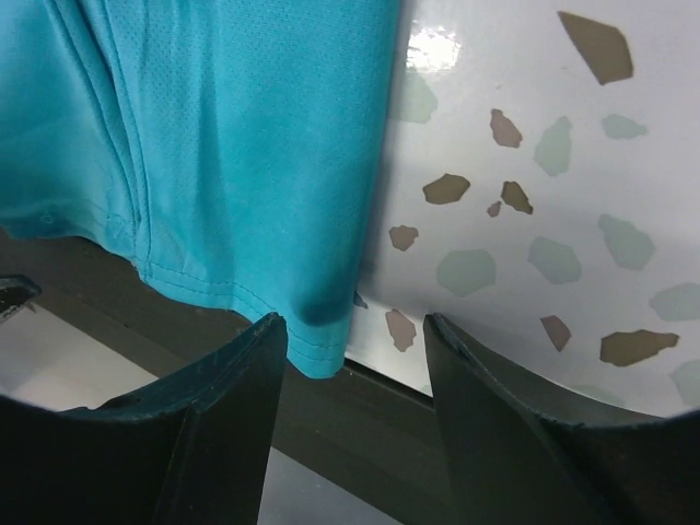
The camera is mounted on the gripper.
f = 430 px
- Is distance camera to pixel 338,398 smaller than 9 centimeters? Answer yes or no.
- No
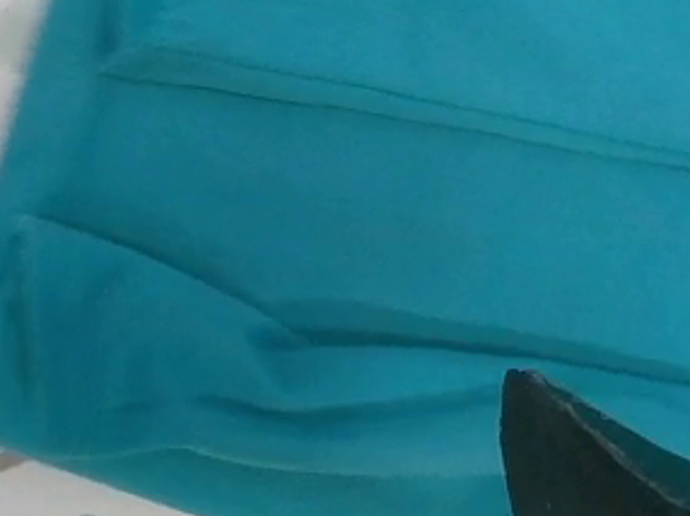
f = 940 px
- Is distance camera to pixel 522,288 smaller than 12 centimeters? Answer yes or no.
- No
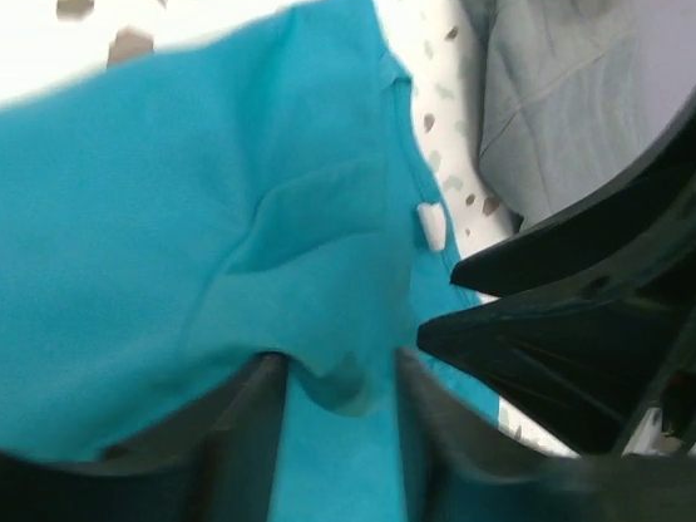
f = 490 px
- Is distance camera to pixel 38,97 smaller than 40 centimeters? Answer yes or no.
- Yes
